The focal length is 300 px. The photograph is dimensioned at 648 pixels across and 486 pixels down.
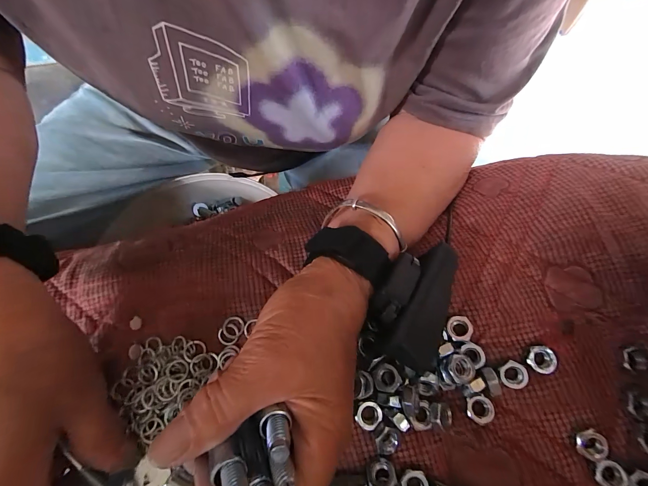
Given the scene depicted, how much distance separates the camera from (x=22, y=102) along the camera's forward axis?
216mm

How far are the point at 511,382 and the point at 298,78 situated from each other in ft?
0.79

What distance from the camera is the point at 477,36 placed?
187mm

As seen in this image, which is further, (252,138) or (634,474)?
(252,138)

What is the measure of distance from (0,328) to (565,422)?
30.3 centimetres

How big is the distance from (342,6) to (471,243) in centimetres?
17.4

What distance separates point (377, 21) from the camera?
0.570ft

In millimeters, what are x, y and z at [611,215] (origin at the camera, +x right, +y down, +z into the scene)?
(200, -19, 206)

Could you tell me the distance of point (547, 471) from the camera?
0.17 m

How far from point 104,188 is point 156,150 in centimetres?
7.5

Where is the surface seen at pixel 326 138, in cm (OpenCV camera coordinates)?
(0.2, -8.8, 25.1)

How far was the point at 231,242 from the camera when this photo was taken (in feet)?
0.80

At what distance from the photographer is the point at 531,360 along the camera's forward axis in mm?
186

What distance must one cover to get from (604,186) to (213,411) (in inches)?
11.28

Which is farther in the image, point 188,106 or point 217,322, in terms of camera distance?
point 188,106

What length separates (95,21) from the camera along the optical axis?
0.17 meters

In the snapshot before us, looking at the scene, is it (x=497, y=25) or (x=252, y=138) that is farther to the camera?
(x=252, y=138)

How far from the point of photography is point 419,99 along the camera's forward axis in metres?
0.24

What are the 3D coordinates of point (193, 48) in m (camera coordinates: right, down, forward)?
(-0.082, -0.122, 0.187)

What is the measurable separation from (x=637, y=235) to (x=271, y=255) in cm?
25.5

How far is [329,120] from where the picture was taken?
236 mm
